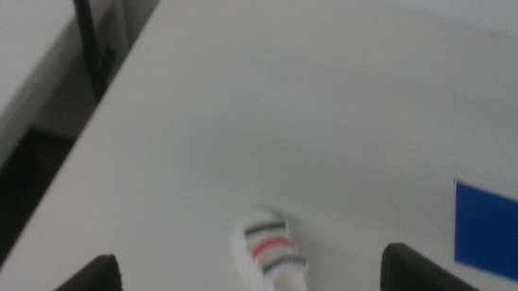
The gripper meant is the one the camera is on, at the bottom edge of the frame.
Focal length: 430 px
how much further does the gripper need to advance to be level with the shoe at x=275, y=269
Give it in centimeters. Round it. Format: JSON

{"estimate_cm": 19}

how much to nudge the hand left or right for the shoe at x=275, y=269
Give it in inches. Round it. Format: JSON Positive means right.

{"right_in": 1}

